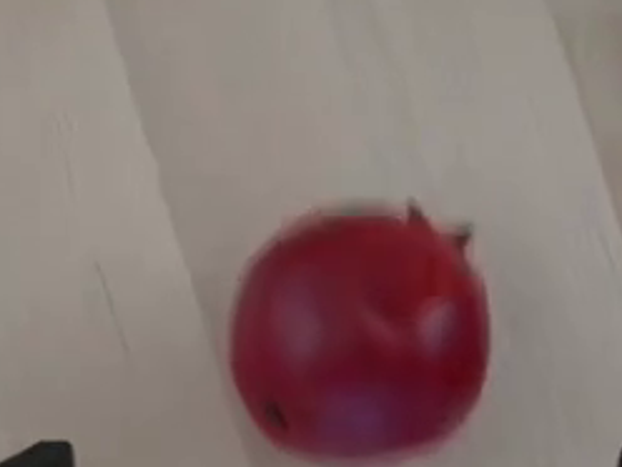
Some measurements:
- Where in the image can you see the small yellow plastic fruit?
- I'd need a view that shows the small yellow plastic fruit, and this one doesn't.
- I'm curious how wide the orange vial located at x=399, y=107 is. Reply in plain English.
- No orange vial in view, so I can't say.
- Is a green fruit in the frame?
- No.
- Do you see a round dark red fruit anywhere?
- Yes.
